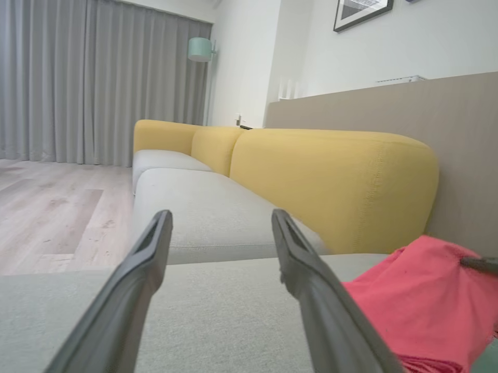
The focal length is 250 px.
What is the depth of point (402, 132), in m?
0.925
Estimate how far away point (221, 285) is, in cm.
38.3
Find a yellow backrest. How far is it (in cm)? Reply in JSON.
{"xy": [334, 187], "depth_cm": 82.3}
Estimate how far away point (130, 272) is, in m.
0.072
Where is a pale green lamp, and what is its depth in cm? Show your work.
Position in the image: (201, 49)
Endpoints: (187, 49), (214, 49)
Apparent size = 214 - 187 = 27 px
Physical size: about 31.5 cm
Depth = focal length * physical size / apparent size = 250 * 31.5 / 27 = 291.7 cm
